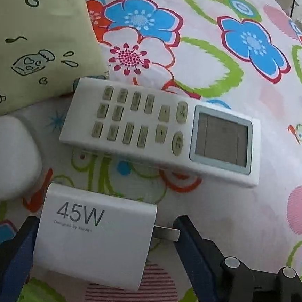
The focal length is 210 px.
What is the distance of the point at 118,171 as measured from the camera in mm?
129

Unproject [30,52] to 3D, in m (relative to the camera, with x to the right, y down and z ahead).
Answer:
(-0.057, -0.051, 0.086)

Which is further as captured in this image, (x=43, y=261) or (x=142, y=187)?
(x=142, y=187)

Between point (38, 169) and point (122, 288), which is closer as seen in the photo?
point (122, 288)

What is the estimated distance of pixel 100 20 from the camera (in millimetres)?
166

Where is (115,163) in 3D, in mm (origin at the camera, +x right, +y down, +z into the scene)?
(-22, 8, 130)

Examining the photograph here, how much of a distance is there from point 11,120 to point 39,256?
3.36 inches

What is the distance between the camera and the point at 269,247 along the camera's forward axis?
126 mm

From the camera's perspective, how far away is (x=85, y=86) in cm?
12.3

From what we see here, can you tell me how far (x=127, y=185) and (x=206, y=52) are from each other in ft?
0.418

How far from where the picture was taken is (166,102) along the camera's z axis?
4.88 inches

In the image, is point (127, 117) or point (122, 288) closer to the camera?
point (122, 288)

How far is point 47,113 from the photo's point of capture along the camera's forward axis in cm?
13.5

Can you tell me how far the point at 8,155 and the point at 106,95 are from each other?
0.070 meters

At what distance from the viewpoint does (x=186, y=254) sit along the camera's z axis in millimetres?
96

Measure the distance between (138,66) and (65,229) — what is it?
0.403 feet

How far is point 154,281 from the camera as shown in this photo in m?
0.113
